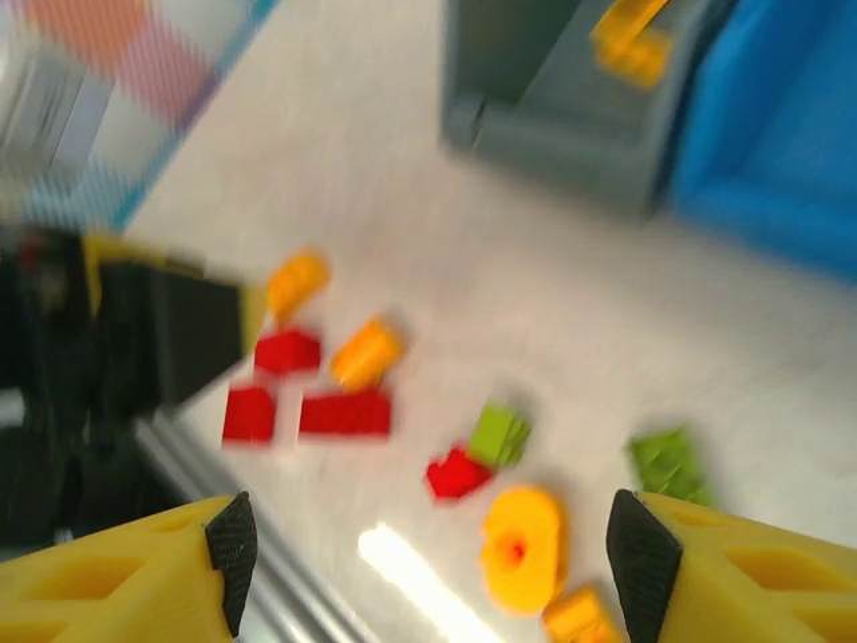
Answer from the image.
### End effector frame, image vertical: up or down toward the grey container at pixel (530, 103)?
Up.

### How far do I shift left or right to line up with the grey container?
Just about 3.1 inches right.

### Lateral shift needed to align the end effector with the yellow lego at pixel (362, 362)?
1.7 inches left to line up with the yellow lego at pixel (362, 362).

### How far do I need to slide sideways to line up with the green lego at pixel (501, 432)?
Close to 1.7 inches right.

### L/R offset to the glossy red lego at pixel (362, 414) from the tips?
Should be 1.7 inches left.

### remaining fingertip advance to the grey container?
Around 14.3 inches to go.

